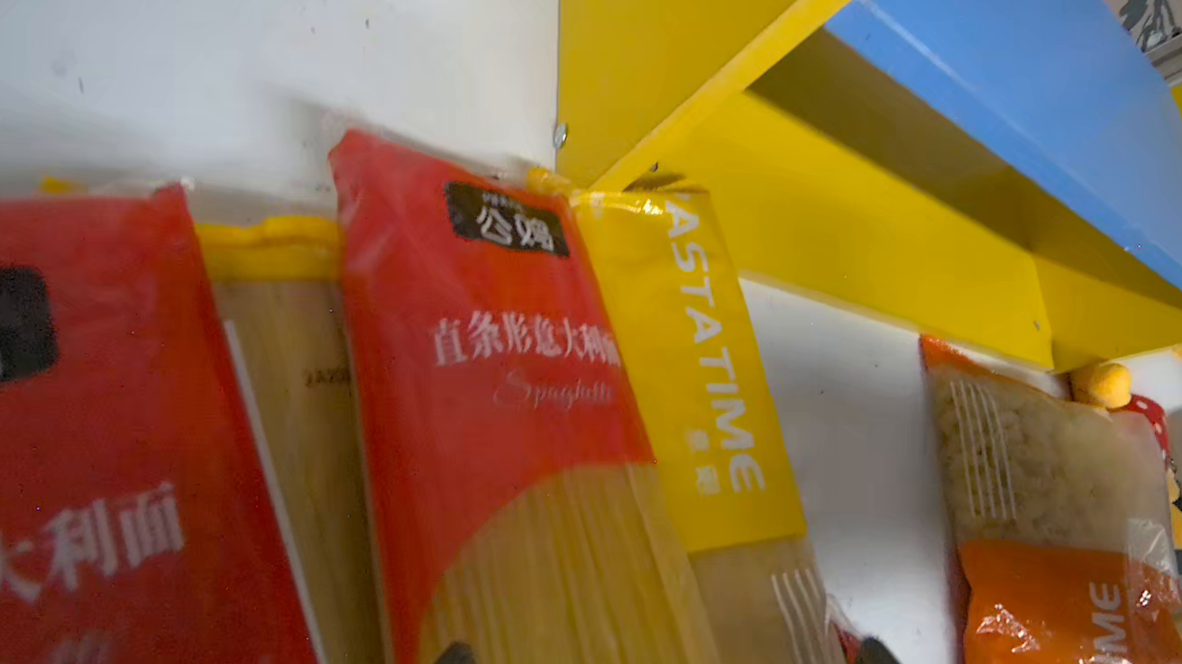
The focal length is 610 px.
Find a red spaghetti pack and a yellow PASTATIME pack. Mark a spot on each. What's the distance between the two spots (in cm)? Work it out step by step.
Red spaghetti pack: at (492, 391), depth ≈ 15.0 cm
Yellow PASTATIME pack: at (700, 370), depth ≈ 22.6 cm
Offset in the image plane ≈ 5.6 cm
Depth offset = 22.6 − 15.0 = 7.6 cm
Straight-line distance = √(offset in the image plane² + depth offset²) = √(5.6² + 7.6²) = 9.4 cm
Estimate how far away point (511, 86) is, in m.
0.27
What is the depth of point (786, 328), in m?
0.34
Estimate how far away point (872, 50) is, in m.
0.18
